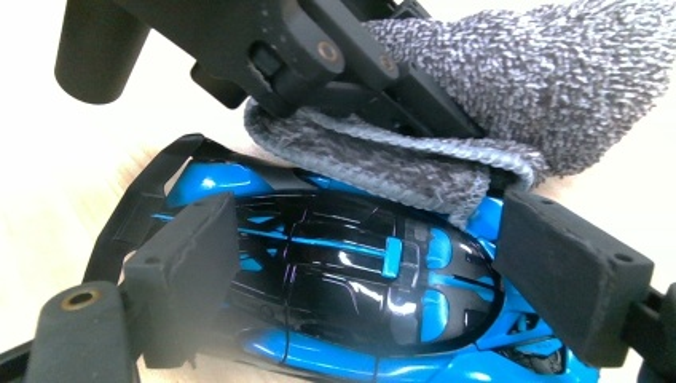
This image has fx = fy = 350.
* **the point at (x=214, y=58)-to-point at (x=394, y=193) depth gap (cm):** 4
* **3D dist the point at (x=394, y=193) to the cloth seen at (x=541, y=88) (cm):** 5
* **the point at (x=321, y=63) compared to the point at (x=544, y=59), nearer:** point at (x=321, y=63)
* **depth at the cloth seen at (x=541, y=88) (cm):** 9
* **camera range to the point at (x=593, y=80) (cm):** 9
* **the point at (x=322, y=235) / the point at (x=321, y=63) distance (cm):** 5
